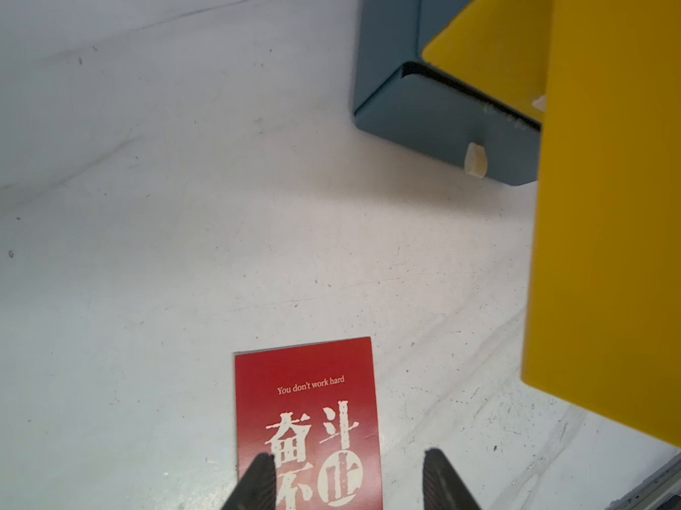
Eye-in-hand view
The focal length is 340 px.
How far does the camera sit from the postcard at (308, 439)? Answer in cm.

22.3 cm

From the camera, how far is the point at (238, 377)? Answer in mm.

206 mm

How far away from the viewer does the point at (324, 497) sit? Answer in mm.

226 mm

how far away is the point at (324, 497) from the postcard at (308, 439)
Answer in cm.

4.0 cm

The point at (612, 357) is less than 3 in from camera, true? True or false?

false

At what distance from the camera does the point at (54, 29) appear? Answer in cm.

17.7 cm

